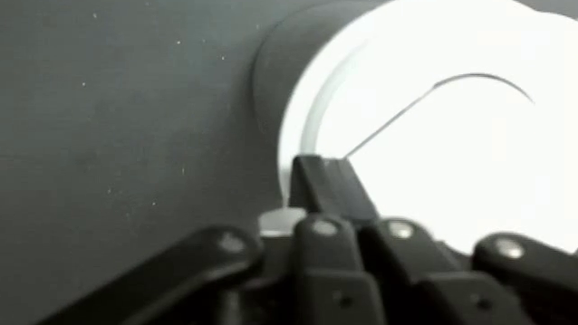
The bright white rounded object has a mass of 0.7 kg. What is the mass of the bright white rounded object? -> The bright white rounded object has a mass of 0.7 kg.
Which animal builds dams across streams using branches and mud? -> The beaver
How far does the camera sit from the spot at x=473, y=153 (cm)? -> 17.4
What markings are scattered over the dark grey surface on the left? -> The dark grey surface has tiny pale specks scattered over it.
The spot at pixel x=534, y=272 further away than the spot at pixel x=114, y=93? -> No.
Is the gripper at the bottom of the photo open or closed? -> Closed
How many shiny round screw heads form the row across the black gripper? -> Four
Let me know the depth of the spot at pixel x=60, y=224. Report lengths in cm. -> 41.9
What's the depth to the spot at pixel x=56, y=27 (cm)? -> 39.2
